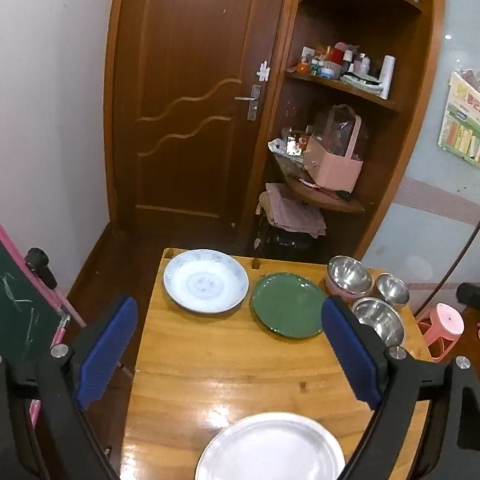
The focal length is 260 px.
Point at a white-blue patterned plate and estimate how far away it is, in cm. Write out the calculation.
Position in the image: (206, 281)
Edges: (163, 275), (248, 288)
Span in the image = √((248 − 163)² + (288 − 275)²) = 86 px
Real span ≈ 18.0 cm
Depth = focal length × real span ÷ span in the image = 260 × 18.0 ÷ 86 = 54.4 cm
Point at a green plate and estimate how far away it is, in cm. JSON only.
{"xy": [288, 304], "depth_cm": 53.1}
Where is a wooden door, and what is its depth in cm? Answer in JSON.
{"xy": [185, 90], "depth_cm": 117.5}
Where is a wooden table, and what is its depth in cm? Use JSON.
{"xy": [228, 364], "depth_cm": 41.1}
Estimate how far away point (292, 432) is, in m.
0.31
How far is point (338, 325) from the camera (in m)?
0.09
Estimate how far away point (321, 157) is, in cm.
93.4
